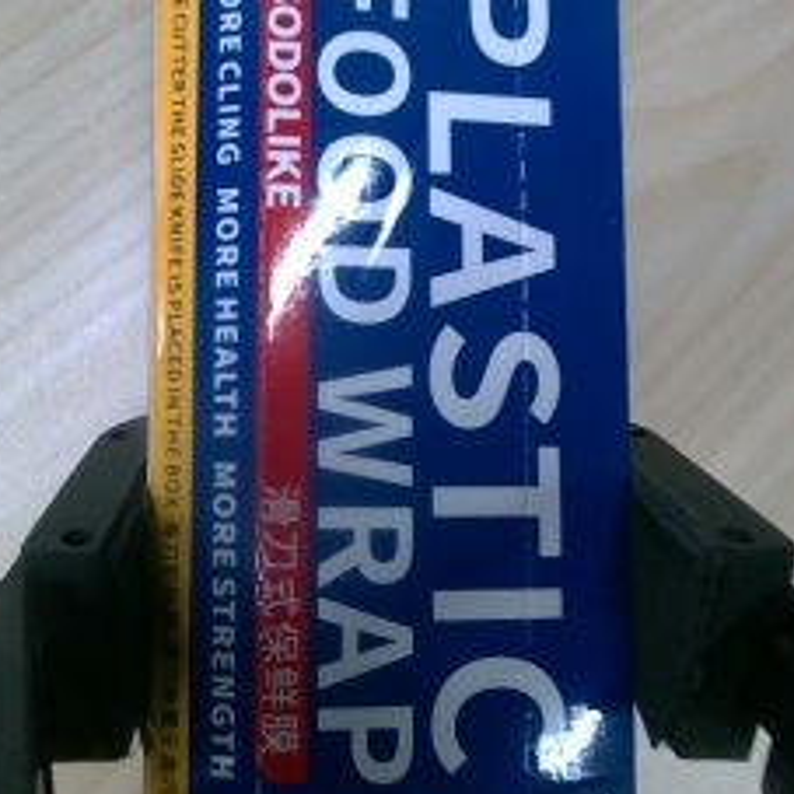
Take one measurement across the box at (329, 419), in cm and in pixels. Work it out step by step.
Actual size ≈ 5.6 cm
Opposite edges: (152, 419), (624, 419)
Apparent size = 624 - 152 = 472 px
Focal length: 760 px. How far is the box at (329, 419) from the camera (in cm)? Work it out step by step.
Depth = focal length × actual size / apparent size = 760 × 5.6 / 472 = 9.0 cm
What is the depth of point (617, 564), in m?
0.087
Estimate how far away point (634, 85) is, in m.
0.146
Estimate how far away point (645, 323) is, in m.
0.145
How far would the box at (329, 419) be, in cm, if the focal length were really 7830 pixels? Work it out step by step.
Depth = focal length × actual size / apparent size = 7830 × 5.6 / 472 = 92.9 cm
